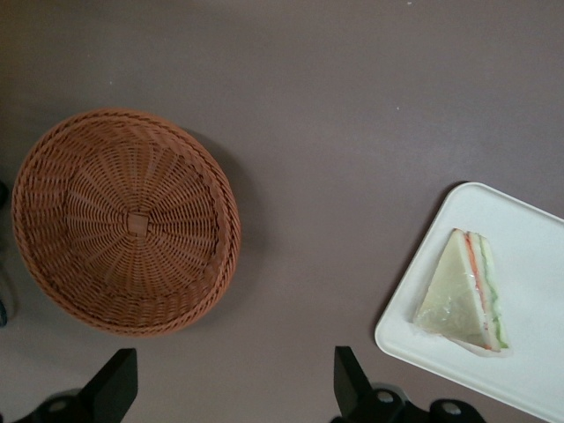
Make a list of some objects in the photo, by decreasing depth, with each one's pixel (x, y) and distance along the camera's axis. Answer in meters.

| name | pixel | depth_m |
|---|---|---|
| brown wicker basket | [122, 218] | 0.461 |
| white tray | [527, 241] | 0.449 |
| wrapped sandwich | [461, 302] | 0.411 |

